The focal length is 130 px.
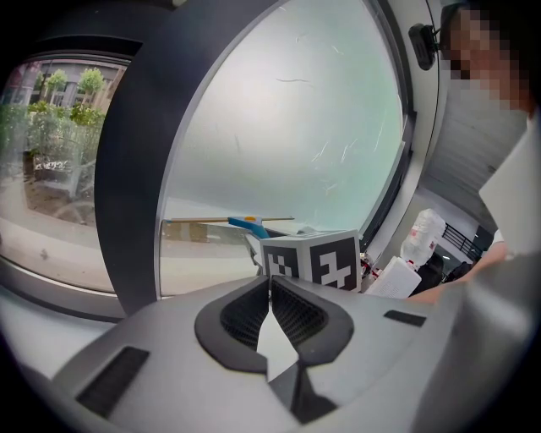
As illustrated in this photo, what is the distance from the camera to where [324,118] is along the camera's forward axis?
0.998 feet

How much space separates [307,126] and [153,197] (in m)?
0.362

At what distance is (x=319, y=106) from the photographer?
27.7 centimetres

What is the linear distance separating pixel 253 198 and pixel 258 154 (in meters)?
0.106

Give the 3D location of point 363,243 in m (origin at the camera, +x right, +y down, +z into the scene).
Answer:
(1.078, 0.328, 1.230)

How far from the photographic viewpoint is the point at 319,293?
2.82 inches

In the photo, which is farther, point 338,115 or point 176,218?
point 338,115

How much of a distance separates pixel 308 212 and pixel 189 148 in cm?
42.9

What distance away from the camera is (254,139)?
244 millimetres

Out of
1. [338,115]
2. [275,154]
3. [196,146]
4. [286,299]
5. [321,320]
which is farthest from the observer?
[338,115]

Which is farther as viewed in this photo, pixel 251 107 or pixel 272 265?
pixel 251 107

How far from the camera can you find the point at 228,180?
0.856ft

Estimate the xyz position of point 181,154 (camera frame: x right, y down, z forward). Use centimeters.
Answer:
(-15.4, -10.8, 18.8)

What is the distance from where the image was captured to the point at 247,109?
0.206 metres

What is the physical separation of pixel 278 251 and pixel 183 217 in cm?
23.1

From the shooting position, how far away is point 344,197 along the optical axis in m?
0.602

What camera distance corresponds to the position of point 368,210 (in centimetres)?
105.9

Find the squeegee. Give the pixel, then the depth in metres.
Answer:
[248, 224], 0.271 metres
